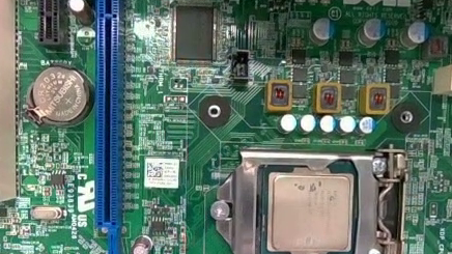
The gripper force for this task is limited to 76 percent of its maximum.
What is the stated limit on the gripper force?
76 percent of maximum
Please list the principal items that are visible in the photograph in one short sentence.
A processor in a metal socket frame, a round coin-cell battery, a long blue slot, capacitors and chips are visible.
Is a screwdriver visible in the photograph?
No
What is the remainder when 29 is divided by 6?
The remainder is 5.
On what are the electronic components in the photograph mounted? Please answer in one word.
Motherboard
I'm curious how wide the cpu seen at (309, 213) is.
My estimate is 0.032 m.
